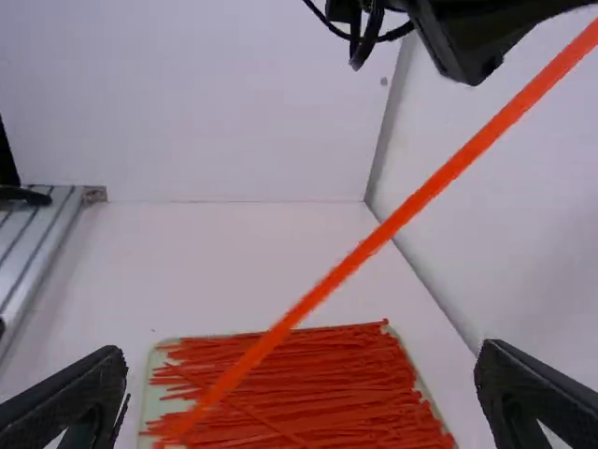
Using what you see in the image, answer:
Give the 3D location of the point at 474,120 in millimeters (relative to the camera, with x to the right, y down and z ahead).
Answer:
(293, -183, 614)

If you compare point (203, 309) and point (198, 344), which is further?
point (203, 309)

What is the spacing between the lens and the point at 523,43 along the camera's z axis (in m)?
0.516

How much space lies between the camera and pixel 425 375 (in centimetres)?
53.9

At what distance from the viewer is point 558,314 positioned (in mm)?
476

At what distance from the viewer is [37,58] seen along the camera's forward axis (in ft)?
2.089

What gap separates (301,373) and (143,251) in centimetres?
38.1

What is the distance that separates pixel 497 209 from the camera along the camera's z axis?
1.876 ft

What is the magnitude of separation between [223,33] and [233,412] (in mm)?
641

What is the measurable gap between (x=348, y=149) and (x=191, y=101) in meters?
0.372

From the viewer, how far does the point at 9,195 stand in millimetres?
681

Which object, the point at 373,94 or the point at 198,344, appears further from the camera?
the point at 373,94

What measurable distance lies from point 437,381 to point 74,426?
54.9cm

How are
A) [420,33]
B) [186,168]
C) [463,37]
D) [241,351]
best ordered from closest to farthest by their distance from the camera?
[463,37] → [420,33] → [241,351] → [186,168]

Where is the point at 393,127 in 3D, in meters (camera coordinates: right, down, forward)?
(0.220, -0.238, 0.860)

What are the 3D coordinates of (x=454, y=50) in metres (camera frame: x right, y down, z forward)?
(0.067, -0.077, 0.157)

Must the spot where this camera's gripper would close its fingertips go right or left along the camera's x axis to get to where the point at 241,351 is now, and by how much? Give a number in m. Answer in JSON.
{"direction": "left", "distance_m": 0.084}

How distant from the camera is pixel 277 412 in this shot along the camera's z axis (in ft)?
1.487

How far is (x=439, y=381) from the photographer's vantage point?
21.07 inches

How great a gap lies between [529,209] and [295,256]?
0.409 metres

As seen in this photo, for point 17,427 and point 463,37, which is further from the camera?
point 463,37

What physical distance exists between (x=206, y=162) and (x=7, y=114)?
0.370 meters

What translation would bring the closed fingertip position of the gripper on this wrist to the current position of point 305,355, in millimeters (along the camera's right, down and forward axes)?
(6, 149, 434)

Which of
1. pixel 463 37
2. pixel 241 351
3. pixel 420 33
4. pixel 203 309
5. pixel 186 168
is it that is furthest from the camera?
pixel 186 168

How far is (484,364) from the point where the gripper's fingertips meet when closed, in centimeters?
4.6

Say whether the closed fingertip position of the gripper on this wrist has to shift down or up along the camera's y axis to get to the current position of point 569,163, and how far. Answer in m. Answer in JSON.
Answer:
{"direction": "up", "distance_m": 0.118}

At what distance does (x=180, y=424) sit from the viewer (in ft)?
1.408
